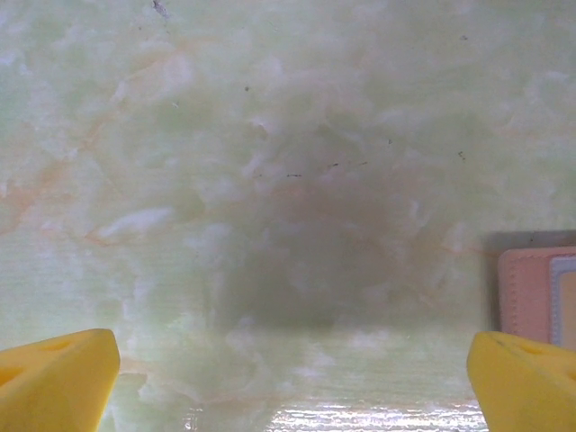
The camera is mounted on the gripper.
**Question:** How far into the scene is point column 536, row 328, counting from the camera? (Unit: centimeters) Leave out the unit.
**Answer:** 13.7

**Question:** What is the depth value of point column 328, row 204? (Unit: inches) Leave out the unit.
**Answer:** 5.6

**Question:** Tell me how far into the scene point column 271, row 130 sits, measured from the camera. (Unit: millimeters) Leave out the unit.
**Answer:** 143

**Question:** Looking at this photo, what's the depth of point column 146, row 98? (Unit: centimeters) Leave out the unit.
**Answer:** 14.4

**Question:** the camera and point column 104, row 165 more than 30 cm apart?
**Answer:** No.

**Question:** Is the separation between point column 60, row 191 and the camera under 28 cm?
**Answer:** Yes.

